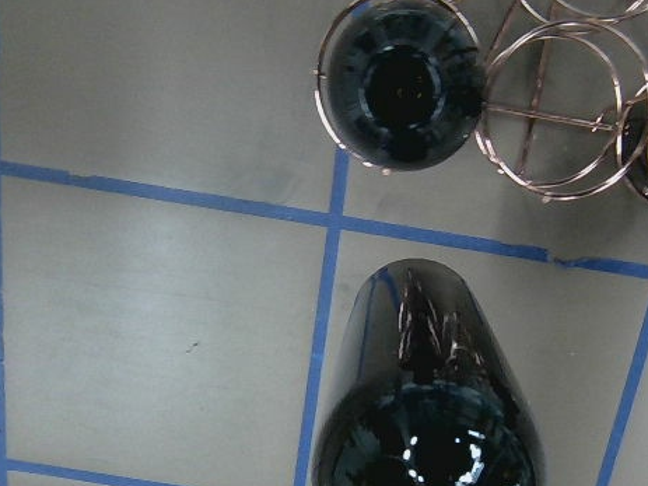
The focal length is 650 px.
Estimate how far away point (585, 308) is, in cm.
47.2
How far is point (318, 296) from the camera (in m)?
0.477
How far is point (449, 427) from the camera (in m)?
0.197
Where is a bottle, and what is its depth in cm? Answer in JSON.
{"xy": [405, 74], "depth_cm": 19.1}
